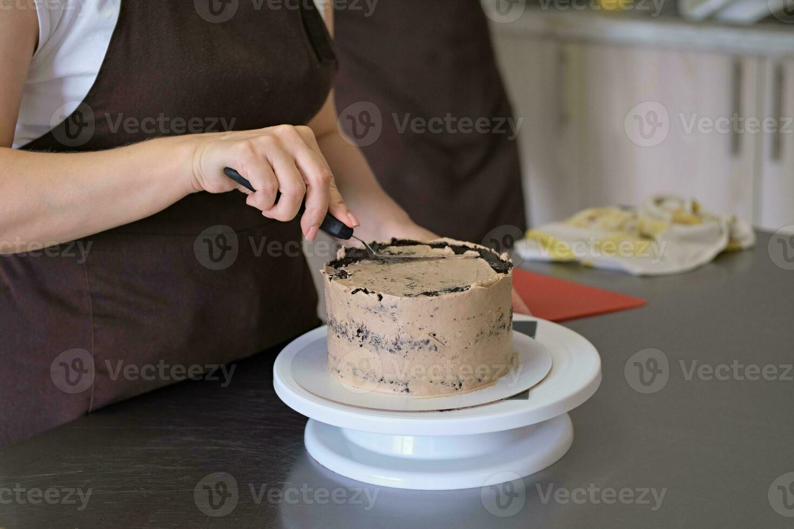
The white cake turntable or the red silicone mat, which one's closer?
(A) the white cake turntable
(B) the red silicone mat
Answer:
A
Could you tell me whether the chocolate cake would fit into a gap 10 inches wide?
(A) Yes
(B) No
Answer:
A
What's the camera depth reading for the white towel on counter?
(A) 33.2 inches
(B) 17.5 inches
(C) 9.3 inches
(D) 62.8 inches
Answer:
D
